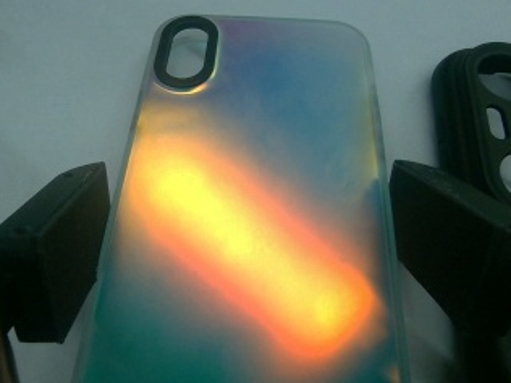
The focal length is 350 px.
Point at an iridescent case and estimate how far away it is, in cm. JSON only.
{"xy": [248, 296], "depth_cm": 7.6}
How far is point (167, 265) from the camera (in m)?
0.079
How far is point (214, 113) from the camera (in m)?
0.096
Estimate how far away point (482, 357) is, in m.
0.076
